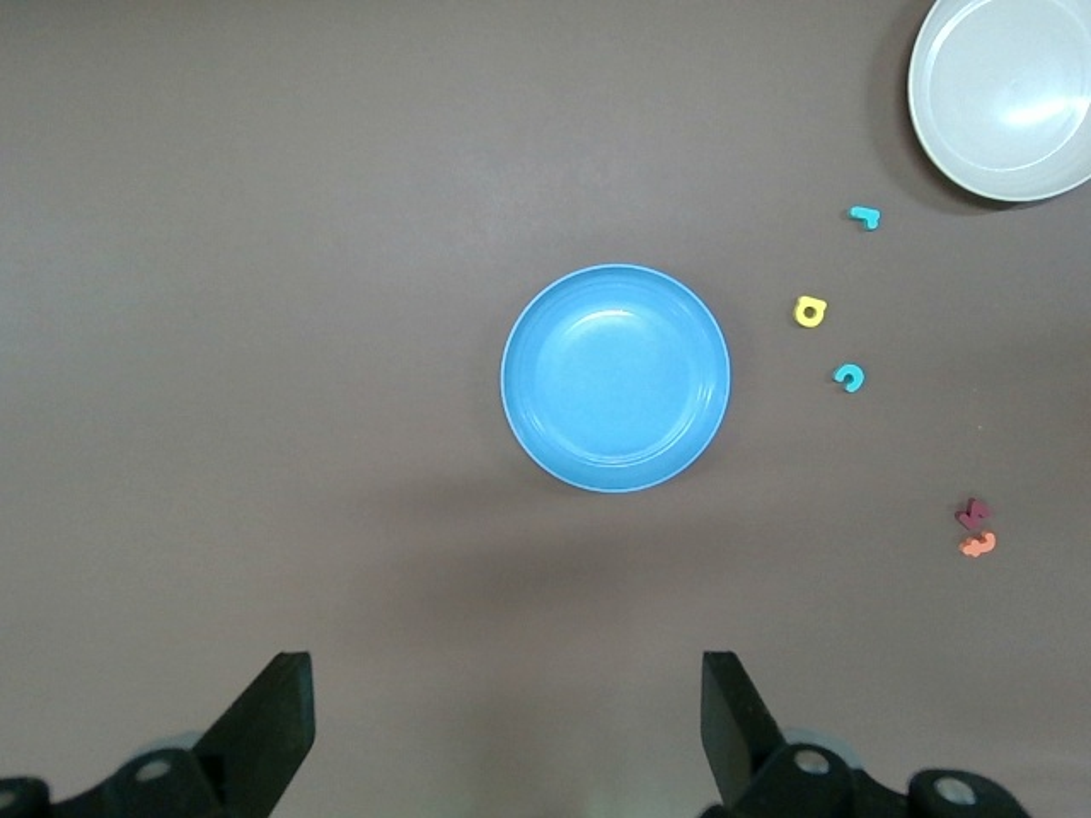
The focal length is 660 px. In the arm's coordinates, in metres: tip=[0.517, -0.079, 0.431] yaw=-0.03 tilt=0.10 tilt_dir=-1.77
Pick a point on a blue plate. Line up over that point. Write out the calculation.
Blue plate: at (616, 370)
Where the gripper would land: (547, 396)
Offset right in the picture ≈ 0.060 m
Offset up in the picture ≈ 0.022 m
Picture right, in the arm's axes = (cos(yaw), sin(yaw)) = (cos(-0.03), sin(-0.03)) = (1.000, -0.030)
Picture up, in the arm's axes = (-sin(yaw), cos(yaw)) = (0.030, 1.000)
Move = offset right × picture right + offset up × picture up = 0.060 × (1.000, -0.030) + 0.022 × (0.030, 1.000) = (0.061, 0.020) m
Target = tip + move = (0.517, -0.079) + (0.061, 0.020) = (0.578, -0.059) m
Length of the move = √(0.061² + 0.020²) = 0.064 m
Lined up to begin with (within 0.02 m)? 0.064 ≥ 0.02, so no
